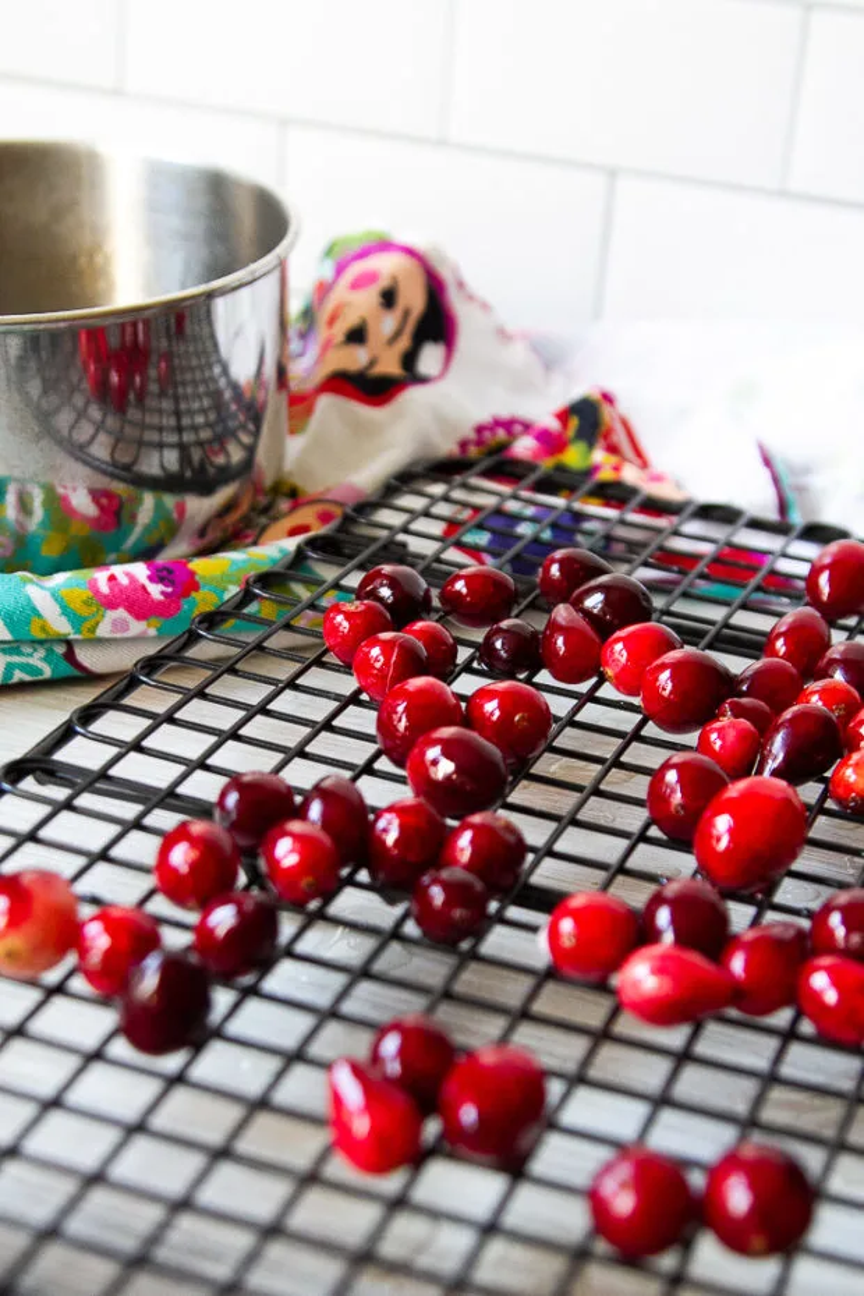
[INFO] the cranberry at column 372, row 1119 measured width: 1.3 cm.
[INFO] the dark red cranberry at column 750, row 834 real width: 1.6 cm.
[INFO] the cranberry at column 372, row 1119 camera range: 35.0 cm.
